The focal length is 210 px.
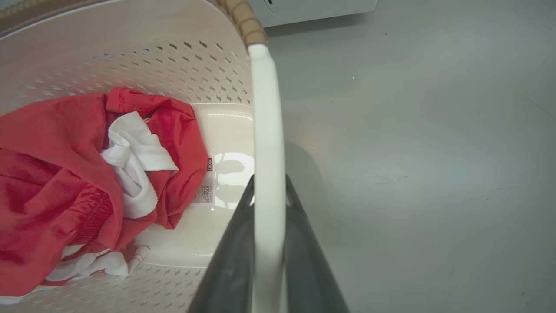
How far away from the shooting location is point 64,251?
16.7 cm

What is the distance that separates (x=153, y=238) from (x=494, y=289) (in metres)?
0.354

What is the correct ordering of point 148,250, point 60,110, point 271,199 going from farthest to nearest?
point 148,250
point 60,110
point 271,199

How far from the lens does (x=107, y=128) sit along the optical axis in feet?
0.660

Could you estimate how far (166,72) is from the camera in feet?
0.613

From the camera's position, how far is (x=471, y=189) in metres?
0.195

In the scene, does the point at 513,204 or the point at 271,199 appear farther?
the point at 513,204

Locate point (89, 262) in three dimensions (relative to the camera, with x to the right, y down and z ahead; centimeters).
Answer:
(-18.6, 8.7, 20.3)

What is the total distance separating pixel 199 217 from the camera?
247 millimetres

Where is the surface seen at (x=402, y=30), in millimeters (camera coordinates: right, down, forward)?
(127, -147, 215)

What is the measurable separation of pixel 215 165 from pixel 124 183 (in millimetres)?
88

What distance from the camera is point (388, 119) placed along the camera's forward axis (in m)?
0.214

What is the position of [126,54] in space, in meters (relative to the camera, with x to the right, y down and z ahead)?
(-0.118, -0.093, 0.162)

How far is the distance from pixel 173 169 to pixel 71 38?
0.392ft

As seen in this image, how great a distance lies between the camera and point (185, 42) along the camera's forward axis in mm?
150

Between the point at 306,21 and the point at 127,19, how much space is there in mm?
182

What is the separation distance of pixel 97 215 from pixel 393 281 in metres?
0.269

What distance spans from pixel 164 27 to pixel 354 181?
20.0 cm

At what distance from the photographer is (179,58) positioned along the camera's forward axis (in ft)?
0.550

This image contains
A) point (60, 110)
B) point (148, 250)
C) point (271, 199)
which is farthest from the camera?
point (148, 250)

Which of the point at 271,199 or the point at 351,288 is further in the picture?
the point at 351,288

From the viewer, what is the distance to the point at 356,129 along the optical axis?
220mm
